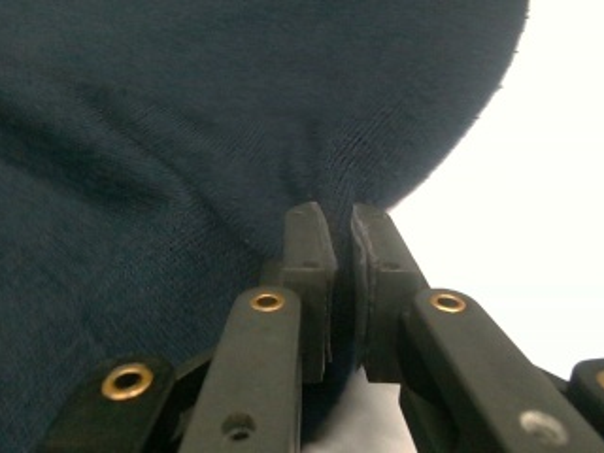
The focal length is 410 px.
- What is the range offset of the spot at pixel (16, 201) behind the spot at pixel (474, 336)? Give it in centimeters.
- approximately 7.0 centimetres
- What is the range offset of the spot at pixel (295, 19) behind the spot at pixel (406, 167)? Give it in centimeters.
- approximately 6.7 centimetres
- What is the range offset of the spot at pixel (289, 95) behind the spot at pixel (593, 410)? Give it in centimeters.
- approximately 10.2 centimetres
